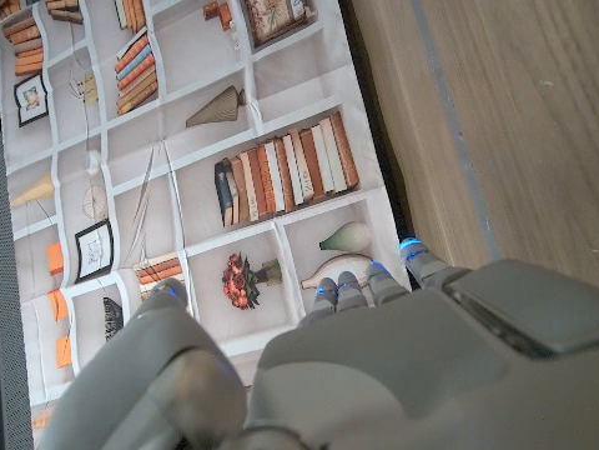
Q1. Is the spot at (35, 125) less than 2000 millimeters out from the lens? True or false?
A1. True.

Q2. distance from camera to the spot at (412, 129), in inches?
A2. 14.8 inches.

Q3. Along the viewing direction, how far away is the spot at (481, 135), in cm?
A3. 22.7 centimeters.

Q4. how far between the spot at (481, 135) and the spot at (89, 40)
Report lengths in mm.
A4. 813 millimeters.

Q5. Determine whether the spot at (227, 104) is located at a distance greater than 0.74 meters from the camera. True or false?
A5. False.

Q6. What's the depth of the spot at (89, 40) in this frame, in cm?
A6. 62.1 centimeters.

